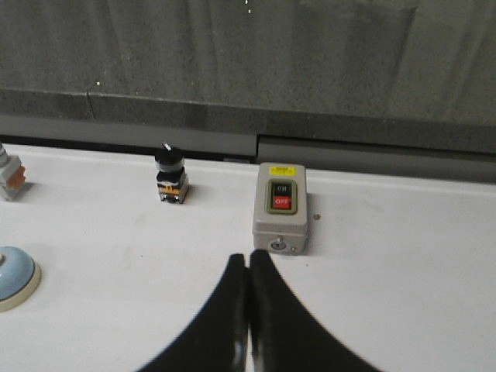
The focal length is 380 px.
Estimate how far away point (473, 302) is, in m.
0.38
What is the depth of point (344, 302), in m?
0.38
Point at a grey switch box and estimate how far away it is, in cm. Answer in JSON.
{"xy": [280, 229], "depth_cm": 39.8}
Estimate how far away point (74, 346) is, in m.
0.34
